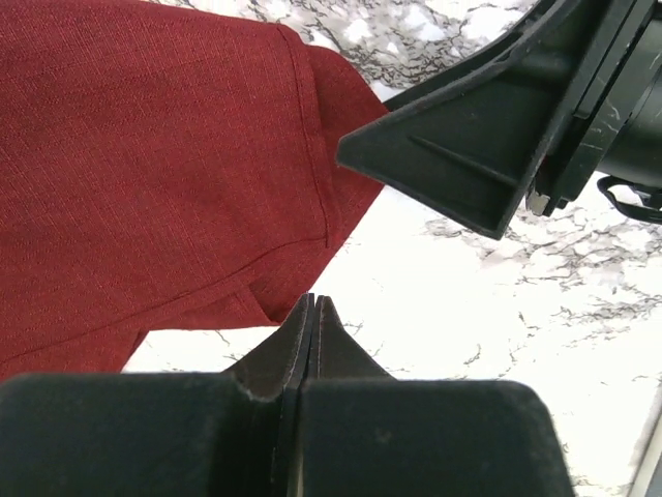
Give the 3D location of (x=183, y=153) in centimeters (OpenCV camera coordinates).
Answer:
(-7.5, -5.0, 20.2)

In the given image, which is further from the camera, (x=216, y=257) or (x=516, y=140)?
(x=216, y=257)

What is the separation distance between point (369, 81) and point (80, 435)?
24.2 cm

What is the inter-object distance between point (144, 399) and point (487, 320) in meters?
0.306

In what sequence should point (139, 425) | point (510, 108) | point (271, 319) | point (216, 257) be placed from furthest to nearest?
point (271, 319)
point (216, 257)
point (510, 108)
point (139, 425)

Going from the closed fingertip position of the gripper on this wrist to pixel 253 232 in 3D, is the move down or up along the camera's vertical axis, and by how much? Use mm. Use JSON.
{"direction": "up", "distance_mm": 31}

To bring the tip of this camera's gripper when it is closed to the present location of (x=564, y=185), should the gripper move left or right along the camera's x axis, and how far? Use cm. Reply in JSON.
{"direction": "right", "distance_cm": 9.7}

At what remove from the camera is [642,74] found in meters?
0.129

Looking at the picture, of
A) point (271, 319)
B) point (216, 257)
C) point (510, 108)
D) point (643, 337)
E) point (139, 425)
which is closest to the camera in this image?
point (139, 425)

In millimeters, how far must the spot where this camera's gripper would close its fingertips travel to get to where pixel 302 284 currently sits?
106

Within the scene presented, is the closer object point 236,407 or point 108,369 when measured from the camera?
point 236,407

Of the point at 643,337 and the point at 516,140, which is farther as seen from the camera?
the point at 643,337

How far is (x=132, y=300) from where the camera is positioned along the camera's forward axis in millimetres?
217

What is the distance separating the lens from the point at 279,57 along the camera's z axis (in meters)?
0.200

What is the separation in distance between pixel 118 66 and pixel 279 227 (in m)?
0.110

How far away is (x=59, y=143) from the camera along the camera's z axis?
0.184 meters

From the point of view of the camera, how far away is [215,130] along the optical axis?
204 millimetres

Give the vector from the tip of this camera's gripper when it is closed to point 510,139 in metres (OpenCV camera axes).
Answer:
(0.073, -0.062, 0.004)

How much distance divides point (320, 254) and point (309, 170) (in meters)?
0.053

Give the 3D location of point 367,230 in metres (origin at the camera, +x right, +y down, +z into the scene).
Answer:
(0.022, -0.015, 0.262)

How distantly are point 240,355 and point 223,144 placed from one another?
0.432 ft

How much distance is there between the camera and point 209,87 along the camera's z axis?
0.195 meters

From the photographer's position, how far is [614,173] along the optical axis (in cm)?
16.4

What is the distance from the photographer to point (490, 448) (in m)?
0.030

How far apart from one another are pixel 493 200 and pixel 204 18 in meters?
0.155

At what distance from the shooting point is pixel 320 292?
26.3 centimetres

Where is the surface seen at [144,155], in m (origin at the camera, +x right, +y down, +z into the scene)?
(-0.092, -0.048, 0.196)
